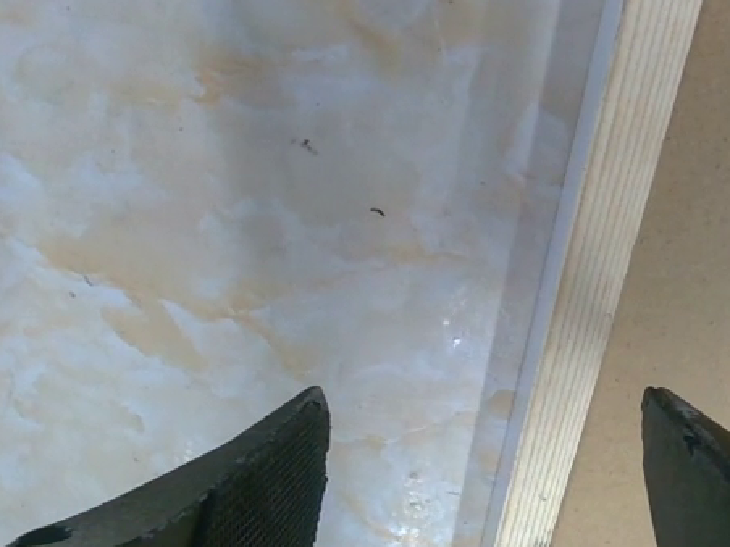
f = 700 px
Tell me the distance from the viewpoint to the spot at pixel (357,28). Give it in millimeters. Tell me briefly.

Along the camera's viewing axis, the spot at pixel (357,28) is 158 mm out.

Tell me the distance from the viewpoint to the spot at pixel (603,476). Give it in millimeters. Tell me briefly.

Along the camera's viewing axis, the spot at pixel (603,476) is 192 mm out.

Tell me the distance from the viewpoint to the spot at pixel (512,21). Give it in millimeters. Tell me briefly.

Along the camera's viewing axis, the spot at pixel (512,21) is 151 mm out.

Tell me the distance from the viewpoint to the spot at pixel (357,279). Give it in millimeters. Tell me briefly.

Along the camera's viewing axis, the spot at pixel (357,279) is 181 mm out.

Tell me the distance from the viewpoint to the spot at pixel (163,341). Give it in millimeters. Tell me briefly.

Along the camera's viewing axis, the spot at pixel (163,341) is 198 mm out.

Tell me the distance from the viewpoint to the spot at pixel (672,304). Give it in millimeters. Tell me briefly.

Along the camera's viewing axis, the spot at pixel (672,304) is 164 mm out.

